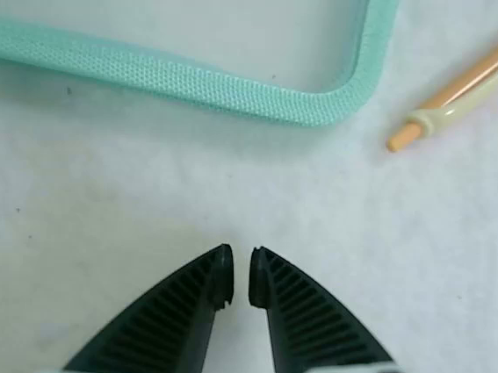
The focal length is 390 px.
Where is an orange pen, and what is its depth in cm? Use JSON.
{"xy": [462, 83], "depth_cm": 16.8}
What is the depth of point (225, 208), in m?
0.165
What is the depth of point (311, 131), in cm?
16.8
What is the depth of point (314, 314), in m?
0.103
